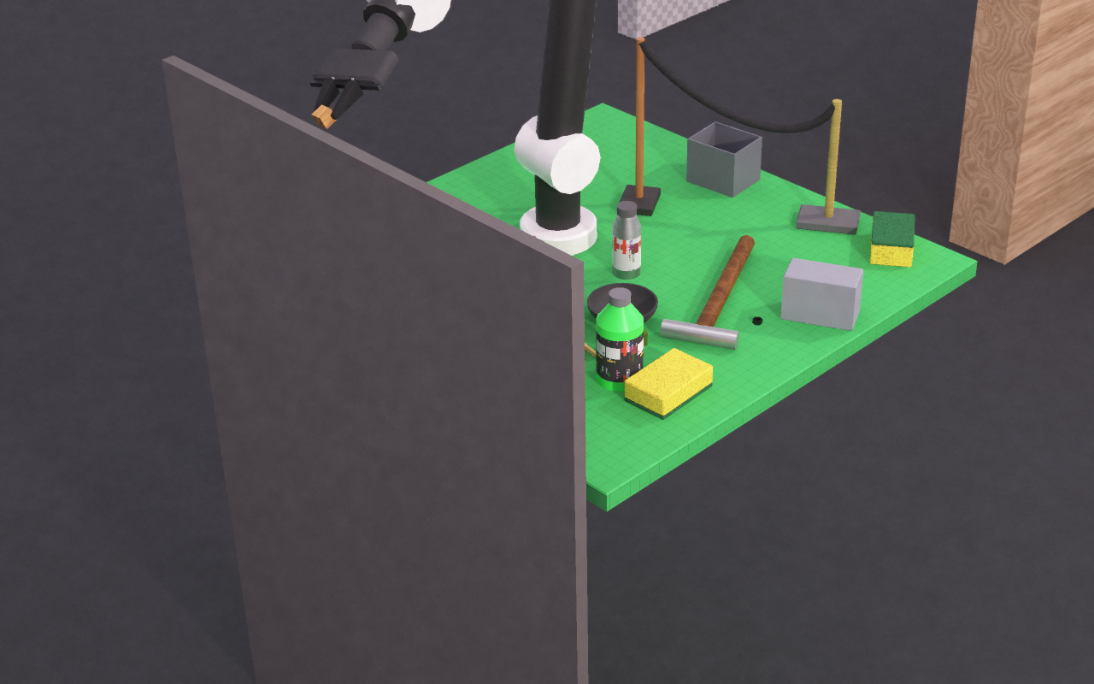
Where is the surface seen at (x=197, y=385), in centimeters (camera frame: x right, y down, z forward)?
(-78.3, 9.7, 397.2)

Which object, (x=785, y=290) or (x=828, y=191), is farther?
(x=828, y=191)

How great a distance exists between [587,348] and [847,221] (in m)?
0.537

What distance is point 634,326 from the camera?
2.399 metres

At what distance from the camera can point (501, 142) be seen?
4941 mm

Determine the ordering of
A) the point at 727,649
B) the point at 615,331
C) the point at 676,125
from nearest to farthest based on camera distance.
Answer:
the point at 615,331 < the point at 727,649 < the point at 676,125

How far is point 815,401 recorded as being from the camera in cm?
387.0

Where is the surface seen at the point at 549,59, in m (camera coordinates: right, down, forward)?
(0.003, -0.417, 2.623)

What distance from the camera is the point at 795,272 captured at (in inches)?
100.68

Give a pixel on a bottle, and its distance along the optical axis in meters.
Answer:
(626,242), 2.658 meters

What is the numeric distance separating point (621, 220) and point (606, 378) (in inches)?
12.26

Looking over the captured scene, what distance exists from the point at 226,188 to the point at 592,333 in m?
0.562

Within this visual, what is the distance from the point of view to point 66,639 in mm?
3285

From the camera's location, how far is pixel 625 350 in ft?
7.904

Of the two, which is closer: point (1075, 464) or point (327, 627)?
point (327, 627)

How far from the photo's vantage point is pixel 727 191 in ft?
9.524

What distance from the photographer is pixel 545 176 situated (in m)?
2.682

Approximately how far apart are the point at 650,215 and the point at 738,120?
0.214 meters
